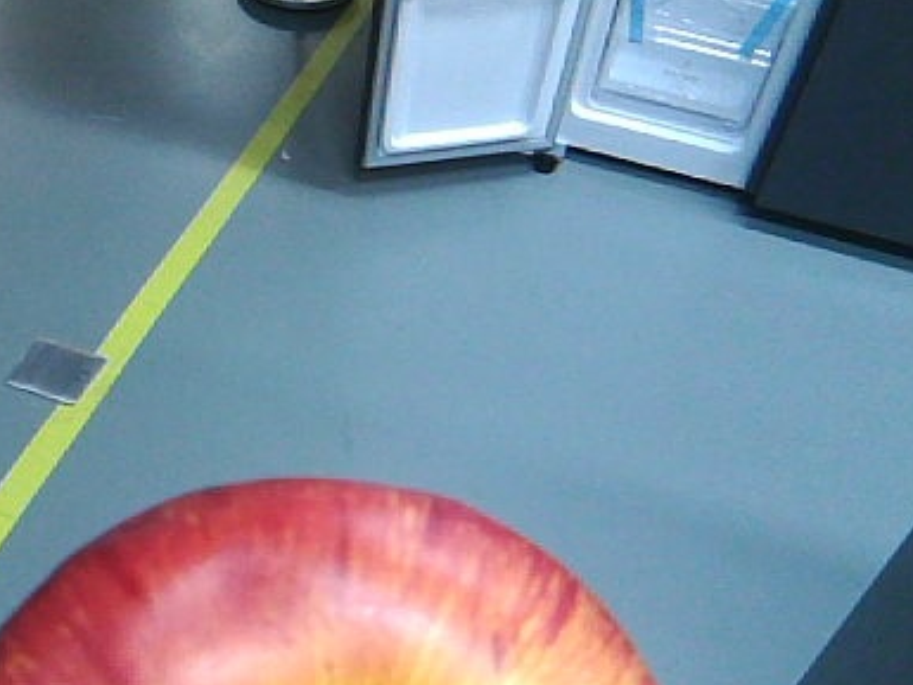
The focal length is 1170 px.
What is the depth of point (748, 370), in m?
1.942
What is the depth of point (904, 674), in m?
0.868
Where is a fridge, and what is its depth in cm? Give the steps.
Location: (665, 79)
Edges: (371, 86), (786, 86)
Size in pixels = 786 - 371 = 415 px
Real size: about 75.2 cm
Depth = focal length * real size / size in pixels = 1170 * 75.2 / 415 = 212.0 cm
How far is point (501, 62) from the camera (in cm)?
207.2
